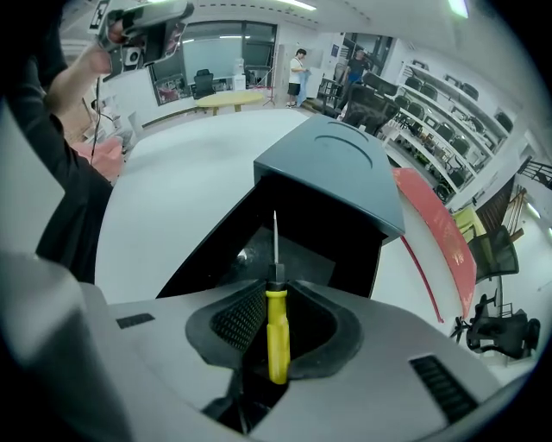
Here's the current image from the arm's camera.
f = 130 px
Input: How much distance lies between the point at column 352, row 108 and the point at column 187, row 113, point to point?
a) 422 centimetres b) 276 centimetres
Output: a
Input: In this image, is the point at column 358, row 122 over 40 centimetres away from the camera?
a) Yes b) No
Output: a
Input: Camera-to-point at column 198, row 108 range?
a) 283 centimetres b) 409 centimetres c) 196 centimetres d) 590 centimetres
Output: a
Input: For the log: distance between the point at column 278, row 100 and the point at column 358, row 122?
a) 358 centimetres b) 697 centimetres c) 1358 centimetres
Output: a
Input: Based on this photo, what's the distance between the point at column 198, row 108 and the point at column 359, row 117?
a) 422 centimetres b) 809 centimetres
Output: a
